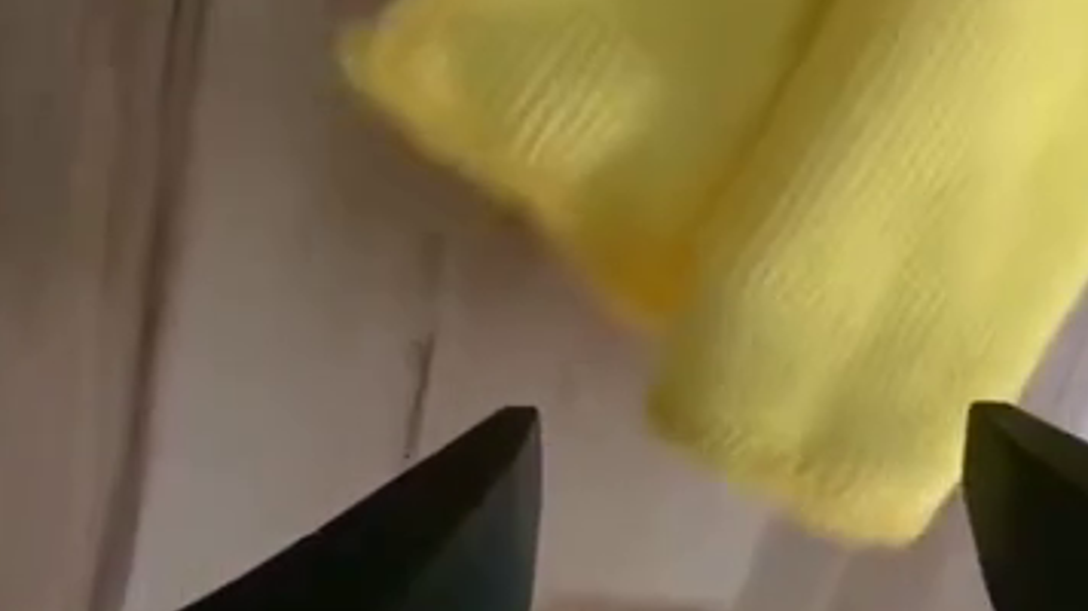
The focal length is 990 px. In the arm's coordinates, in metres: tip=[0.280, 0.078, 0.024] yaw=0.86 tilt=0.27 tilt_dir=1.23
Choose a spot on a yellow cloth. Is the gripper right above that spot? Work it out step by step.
Yellow cloth: at (814, 151)
Going straight down, the gripper lands at: (748, 432)
Error right in the picture: about 0.009 m
Error up in the picture: about 0.031 m
Picture right, in the arm's axes = (cos(yaw), sin(yaw)) = (cos(0.86), sin(0.86)) = (0.652, 0.758)
Picture up, in the arm's axes = (-sin(yaw), cos(yaw)) = (-0.758, 0.652)
Move = error right * picture right + error up * picture up = 0.009 * (0.652, 0.758) + 0.031 * (-0.758, 0.652) = (-0.018, 0.027) m
Target = tip + move = (0.280, 0.078) + (-0.018, 0.027) = (0.262, 0.105) m
Distance to move = sqrt((-0.018)^2 + 0.027^2) = 0.032 m
Lined up (within 0.02 m)? 0.032 >= 0.02, so no
